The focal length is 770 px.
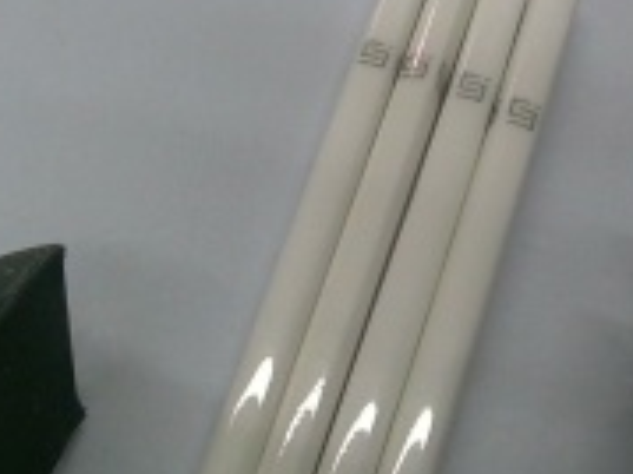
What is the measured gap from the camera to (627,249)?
4.54 inches

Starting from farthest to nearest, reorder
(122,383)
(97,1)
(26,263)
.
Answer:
(97,1) > (122,383) > (26,263)

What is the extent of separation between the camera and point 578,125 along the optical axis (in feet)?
0.412

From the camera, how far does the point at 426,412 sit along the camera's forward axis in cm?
9.8

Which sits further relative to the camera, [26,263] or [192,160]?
[192,160]

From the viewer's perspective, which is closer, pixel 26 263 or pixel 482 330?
pixel 26 263

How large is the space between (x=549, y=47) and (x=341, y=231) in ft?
0.155

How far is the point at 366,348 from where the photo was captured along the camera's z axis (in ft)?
0.335

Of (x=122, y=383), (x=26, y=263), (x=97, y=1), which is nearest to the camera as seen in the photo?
(x=26, y=263)

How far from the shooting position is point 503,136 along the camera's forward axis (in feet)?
0.380

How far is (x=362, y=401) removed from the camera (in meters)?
0.099

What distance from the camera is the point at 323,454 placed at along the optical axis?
3.80 inches

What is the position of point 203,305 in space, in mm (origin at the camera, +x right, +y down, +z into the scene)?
(-16, 10, 110)

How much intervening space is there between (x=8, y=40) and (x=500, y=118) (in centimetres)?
8.4

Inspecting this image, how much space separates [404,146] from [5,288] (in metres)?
0.063

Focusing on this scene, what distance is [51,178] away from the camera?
0.391 ft

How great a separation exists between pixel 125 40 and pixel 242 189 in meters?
0.037

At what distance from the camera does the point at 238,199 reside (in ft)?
0.387

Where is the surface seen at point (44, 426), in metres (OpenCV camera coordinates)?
(-0.029, 0.020, 0.080)

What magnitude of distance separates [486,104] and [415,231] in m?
0.025

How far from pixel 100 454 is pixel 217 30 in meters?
0.074

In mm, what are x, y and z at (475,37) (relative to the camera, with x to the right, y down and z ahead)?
(26, -32, 125)

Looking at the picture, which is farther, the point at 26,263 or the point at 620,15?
the point at 620,15
